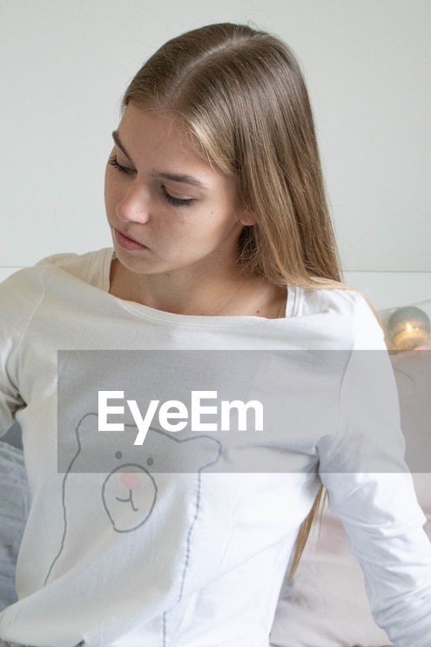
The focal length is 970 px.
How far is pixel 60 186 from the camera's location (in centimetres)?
205

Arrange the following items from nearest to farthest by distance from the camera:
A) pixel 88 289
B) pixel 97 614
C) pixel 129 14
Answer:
pixel 97 614 < pixel 88 289 < pixel 129 14

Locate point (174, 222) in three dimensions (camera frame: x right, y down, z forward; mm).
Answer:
(-43, -104, 1021)

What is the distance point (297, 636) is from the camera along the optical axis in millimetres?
1532

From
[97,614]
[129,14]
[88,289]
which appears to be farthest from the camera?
[129,14]

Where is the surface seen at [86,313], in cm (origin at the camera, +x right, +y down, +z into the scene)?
(-15, -1, 115)

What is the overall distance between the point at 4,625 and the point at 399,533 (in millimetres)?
444

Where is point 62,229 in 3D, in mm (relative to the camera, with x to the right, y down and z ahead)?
(-322, -197, 2058)

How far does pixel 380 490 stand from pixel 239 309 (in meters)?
0.26

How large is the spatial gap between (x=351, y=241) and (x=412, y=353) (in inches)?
12.7

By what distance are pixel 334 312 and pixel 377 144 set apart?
114 centimetres

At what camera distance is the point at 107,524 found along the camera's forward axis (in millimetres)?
1018

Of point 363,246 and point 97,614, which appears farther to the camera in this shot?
point 363,246

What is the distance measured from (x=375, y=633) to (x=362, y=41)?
4.06 ft

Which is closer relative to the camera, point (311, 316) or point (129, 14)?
point (311, 316)

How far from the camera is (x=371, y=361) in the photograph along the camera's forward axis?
1.11 metres

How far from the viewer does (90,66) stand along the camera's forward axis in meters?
2.05

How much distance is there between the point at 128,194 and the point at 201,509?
34 centimetres

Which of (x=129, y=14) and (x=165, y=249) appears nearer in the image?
(x=165, y=249)

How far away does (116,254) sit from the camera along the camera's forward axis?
1.12m

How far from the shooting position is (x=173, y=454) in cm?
103

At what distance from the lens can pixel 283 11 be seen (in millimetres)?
2109

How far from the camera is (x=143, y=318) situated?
3.66 feet
